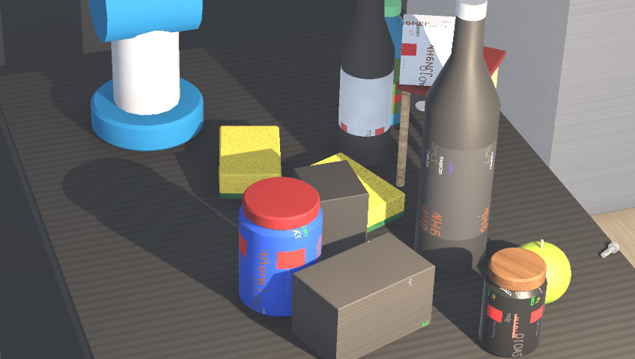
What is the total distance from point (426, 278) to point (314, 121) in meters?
0.414

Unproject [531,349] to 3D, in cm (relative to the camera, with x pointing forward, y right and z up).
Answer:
(160.8, 20.9, -16.6)

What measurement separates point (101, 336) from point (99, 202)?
9.33 inches

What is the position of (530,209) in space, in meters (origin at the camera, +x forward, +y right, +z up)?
(1.833, 0.237, -0.033)

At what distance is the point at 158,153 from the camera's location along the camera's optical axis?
1.907m

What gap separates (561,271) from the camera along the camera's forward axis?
1655 mm

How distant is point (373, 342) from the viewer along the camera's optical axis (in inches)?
63.30

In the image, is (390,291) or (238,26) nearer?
(390,291)

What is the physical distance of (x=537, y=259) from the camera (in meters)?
1.586

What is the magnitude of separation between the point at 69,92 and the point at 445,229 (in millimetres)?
562

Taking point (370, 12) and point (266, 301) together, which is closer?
point (266, 301)

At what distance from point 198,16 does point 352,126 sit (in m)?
0.214

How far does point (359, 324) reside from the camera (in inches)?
62.28

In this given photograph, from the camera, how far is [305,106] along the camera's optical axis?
2006 mm

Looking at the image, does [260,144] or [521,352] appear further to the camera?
[260,144]

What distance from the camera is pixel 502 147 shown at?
1939 millimetres

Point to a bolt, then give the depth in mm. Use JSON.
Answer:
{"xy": [610, 249], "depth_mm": 1757}

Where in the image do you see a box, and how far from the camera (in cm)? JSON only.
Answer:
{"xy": [362, 298], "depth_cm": 156.7}

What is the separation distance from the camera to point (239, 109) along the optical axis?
1996mm
